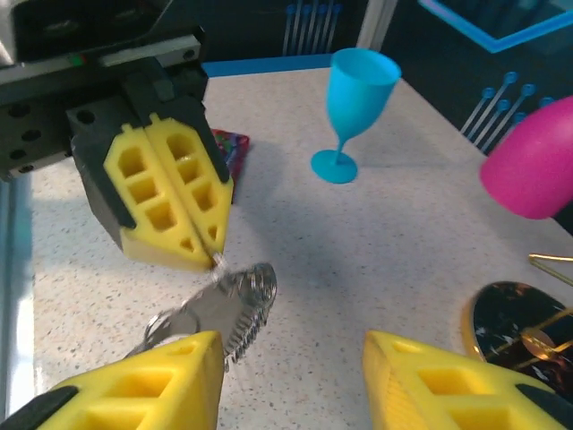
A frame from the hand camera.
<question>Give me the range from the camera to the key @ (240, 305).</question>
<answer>156 mm</answer>
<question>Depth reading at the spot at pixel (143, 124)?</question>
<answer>137 mm</answer>
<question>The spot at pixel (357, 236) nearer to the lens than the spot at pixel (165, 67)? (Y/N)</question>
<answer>N</answer>
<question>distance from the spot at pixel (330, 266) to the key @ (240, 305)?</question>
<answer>282 mm</answer>
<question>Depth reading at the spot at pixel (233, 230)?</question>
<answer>440 mm</answer>
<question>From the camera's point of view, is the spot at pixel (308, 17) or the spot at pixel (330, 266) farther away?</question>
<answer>The spot at pixel (308, 17)</answer>
